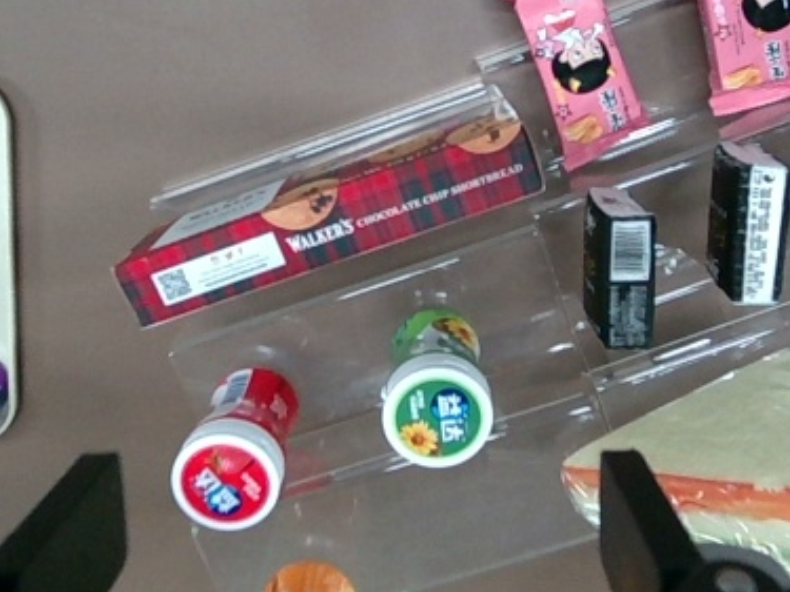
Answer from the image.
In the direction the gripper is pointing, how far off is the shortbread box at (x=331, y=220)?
11.3 inches
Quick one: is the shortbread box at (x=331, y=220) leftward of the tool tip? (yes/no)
yes
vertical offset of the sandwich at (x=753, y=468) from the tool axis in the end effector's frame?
down: 3.8 inches
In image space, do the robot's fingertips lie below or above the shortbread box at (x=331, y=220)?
below
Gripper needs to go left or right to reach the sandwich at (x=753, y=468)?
right
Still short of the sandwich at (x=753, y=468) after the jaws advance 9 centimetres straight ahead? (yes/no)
yes
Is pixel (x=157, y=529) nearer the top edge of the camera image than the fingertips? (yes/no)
no
